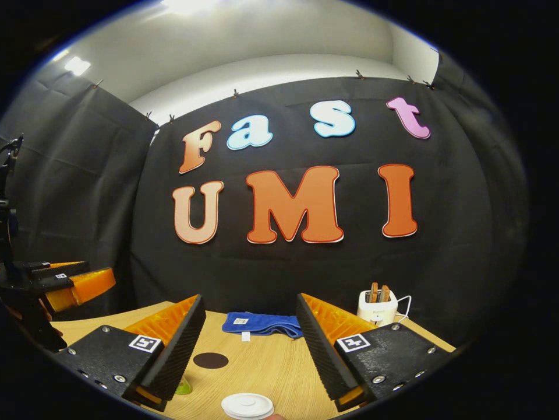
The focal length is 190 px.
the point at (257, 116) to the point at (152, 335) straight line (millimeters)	1006
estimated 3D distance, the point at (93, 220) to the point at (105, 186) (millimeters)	223
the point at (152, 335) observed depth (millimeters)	63
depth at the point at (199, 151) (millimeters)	875
